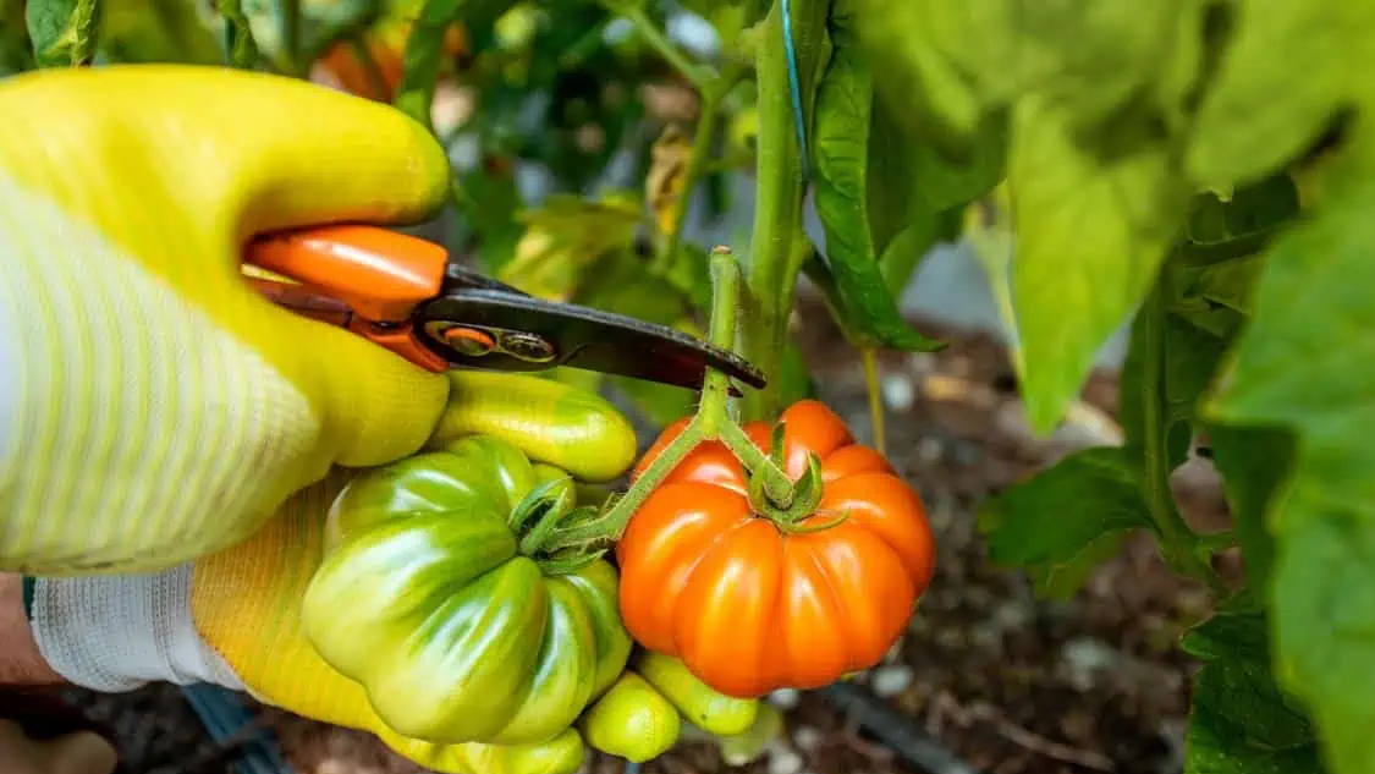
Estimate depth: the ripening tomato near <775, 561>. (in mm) about 382 millimetres
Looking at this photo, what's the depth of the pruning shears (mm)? about 354 millimetres
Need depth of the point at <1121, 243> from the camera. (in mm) about 283 millimetres
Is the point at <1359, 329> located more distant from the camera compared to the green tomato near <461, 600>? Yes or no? no
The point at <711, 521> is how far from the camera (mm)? about 390 millimetres
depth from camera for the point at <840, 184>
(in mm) about 407 millimetres
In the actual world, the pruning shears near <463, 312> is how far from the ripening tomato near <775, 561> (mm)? about 96 millimetres
